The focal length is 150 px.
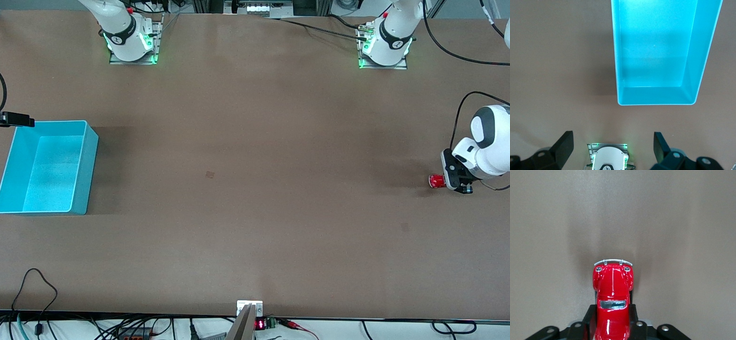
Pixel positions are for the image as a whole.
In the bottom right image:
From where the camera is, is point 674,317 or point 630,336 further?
point 674,317

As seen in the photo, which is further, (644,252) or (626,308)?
(644,252)

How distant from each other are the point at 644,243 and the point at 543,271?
12.3cm

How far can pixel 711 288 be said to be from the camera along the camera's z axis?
18.7 centimetres

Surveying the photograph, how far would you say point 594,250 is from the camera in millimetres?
170

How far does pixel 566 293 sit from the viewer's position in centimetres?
17.5

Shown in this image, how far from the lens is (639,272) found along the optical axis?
0.177m

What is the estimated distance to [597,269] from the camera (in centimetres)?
14.6

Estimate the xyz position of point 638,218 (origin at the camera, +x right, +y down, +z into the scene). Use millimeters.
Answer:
(18, -42, 168)

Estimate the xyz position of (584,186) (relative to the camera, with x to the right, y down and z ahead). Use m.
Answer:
(-0.042, -0.075, 0.160)

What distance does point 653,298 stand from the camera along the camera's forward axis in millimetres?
183

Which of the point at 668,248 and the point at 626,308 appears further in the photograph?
the point at 668,248

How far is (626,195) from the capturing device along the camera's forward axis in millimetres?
164

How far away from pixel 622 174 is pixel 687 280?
145mm

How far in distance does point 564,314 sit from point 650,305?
0.108 meters

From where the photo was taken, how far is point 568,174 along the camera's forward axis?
157mm

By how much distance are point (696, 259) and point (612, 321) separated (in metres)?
0.124

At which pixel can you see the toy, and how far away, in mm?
(612, 282), 141 mm
